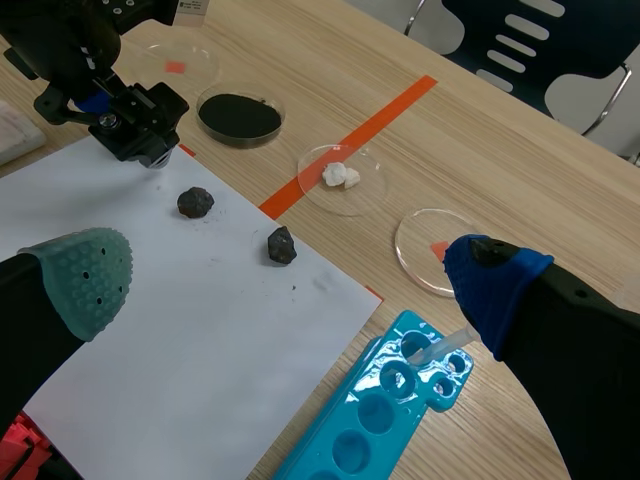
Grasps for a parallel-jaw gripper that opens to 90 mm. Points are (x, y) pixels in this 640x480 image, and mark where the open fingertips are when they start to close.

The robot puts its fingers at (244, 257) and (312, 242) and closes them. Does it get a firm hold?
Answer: Yes

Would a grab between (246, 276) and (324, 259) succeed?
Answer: No

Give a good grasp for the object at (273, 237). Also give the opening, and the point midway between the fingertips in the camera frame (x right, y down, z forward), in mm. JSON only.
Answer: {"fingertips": [[254, 255], [303, 244]], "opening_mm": 42, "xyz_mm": [-38, 10, 320]}

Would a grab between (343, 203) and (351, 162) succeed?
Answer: Yes

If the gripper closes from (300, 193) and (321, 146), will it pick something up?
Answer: No

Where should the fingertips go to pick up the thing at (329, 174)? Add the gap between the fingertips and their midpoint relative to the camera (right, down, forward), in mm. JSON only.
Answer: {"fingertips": [[304, 186], [374, 176]], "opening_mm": 73, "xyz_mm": [14, -54, 376]}

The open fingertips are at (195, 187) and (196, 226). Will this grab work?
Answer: Yes

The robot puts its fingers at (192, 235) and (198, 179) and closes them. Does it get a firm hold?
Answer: Yes

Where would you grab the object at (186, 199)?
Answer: [[162, 207], [227, 204]]

